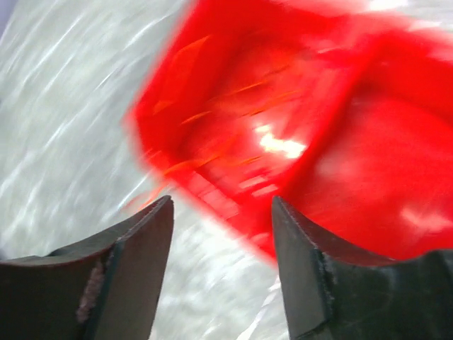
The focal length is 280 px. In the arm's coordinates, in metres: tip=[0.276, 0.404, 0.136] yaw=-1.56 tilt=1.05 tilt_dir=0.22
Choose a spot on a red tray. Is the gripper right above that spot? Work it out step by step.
Red tray: at (315, 104)
Where the gripper would land: (264, 204)
Error right in the picture ≈ 0.043 m
Error up in the picture ≈ 0.086 m
Picture right, in the arm's axes = (cos(yaw), sin(yaw)) = (cos(-1.56), sin(-1.56)) = (0.011, -1.000)
Picture up, in the arm's axes = (-sin(yaw), cos(yaw)) = (1.000, 0.011)
Move = error right × picture right + error up × picture up = 0.043 × (0.011, -1.000) + 0.086 × (1.000, 0.011) = (0.086, -0.042) m
Goal = tip + move = (0.276, 0.404) + (0.086, -0.042) = (0.362, 0.362) m
Distance to move = √(0.086² + (-0.042)²) = 0.096 m
Lined up (within 0.02 m)? 0.096 ≥ 0.02, so no
